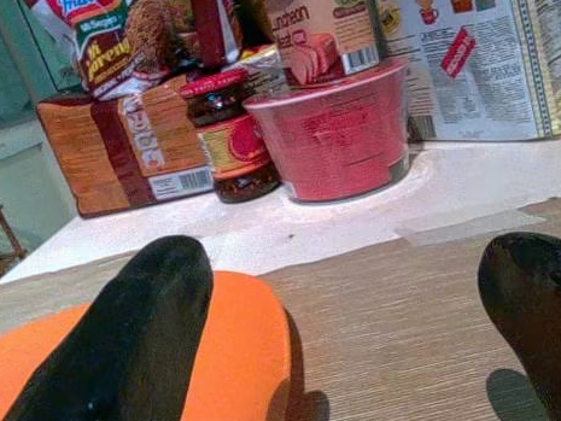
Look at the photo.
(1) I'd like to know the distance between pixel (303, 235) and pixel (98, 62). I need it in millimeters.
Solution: Straight line: 279 millimeters.
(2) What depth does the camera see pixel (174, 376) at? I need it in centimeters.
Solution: The camera is 8.2 centimeters from pixel (174, 376).
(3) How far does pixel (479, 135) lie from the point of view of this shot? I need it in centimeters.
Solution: About 39.7 centimeters from the camera.
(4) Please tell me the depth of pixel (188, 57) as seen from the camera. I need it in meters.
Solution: I'd say 0.466 meters.
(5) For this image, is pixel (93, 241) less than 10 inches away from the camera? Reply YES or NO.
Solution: NO
